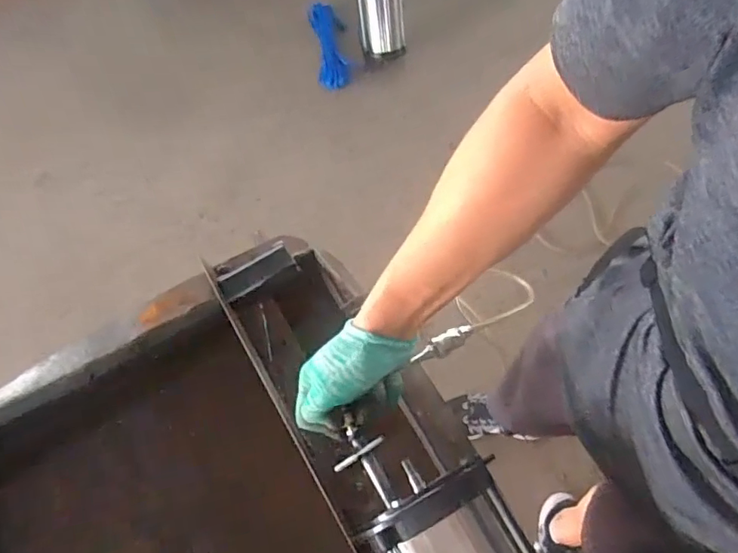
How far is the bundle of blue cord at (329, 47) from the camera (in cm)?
177.7
